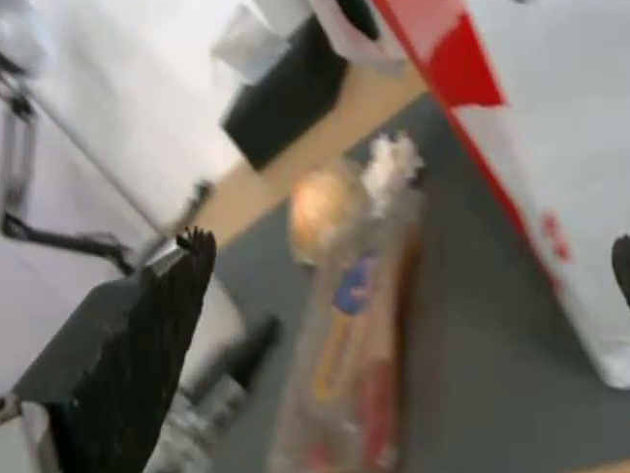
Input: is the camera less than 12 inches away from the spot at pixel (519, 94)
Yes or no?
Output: yes
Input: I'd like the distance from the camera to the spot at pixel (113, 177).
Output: 1207 millimeters
